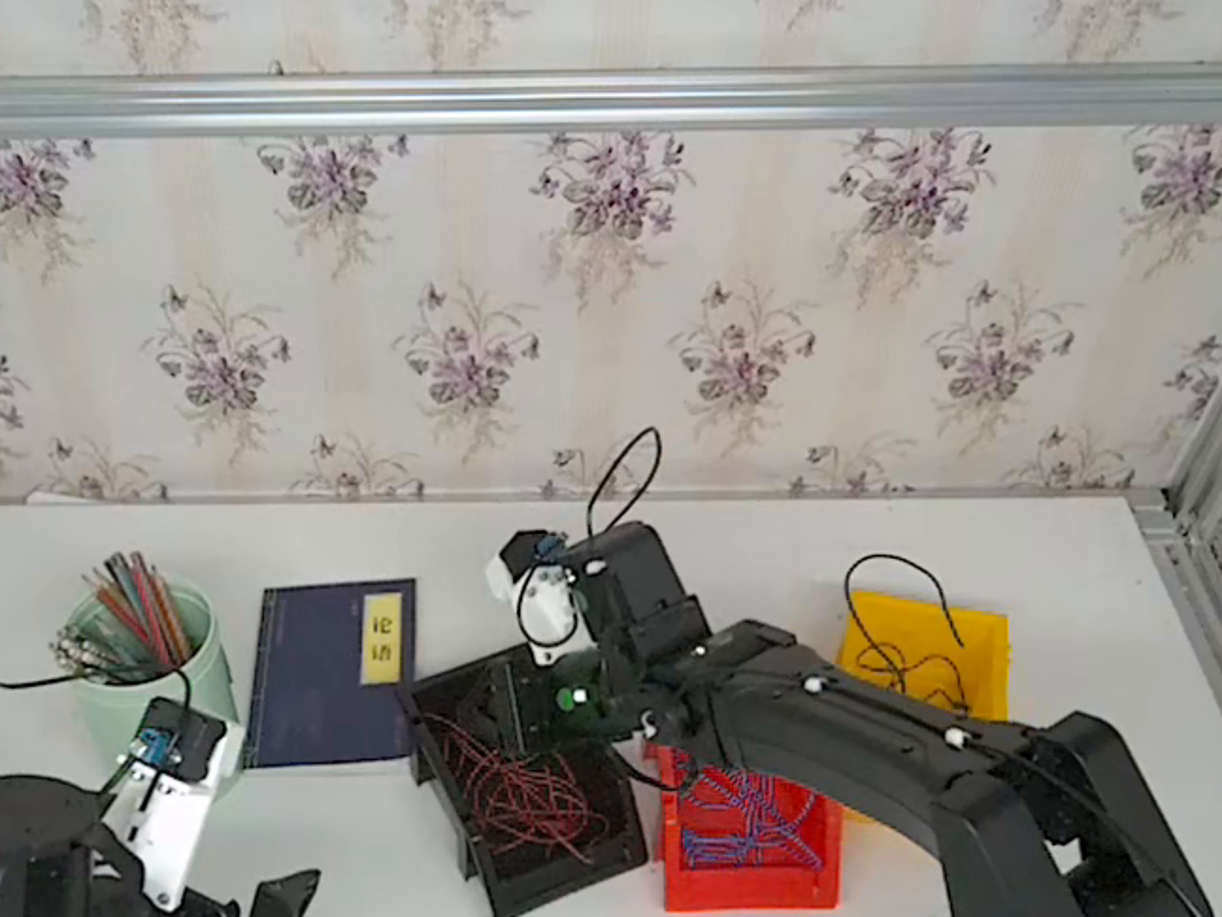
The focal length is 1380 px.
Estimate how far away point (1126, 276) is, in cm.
111.8
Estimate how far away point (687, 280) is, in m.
1.115
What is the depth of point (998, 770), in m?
0.598
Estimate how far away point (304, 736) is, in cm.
105.8
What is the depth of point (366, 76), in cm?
98.1
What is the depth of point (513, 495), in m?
1.261
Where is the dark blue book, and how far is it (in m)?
(336, 668), 1.095 m
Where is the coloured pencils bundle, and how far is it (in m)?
(131, 623), 0.977 m
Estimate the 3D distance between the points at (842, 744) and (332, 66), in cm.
62.7
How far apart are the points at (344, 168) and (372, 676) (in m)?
0.390
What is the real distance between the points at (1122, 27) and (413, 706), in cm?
68.9
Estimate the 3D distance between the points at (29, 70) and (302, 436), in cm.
36.8
